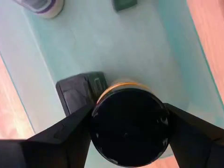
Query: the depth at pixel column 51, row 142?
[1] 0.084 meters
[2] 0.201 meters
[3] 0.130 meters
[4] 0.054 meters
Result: [4]
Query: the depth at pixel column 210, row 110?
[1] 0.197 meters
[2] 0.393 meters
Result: [1]
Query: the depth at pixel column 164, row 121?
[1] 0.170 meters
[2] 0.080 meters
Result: [2]
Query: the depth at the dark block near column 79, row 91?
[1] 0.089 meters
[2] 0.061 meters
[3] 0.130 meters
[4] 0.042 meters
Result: [3]
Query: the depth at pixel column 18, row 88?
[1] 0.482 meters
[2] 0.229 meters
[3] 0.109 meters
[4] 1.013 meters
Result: [2]
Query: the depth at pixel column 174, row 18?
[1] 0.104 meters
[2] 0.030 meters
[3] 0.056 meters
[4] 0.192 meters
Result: [4]
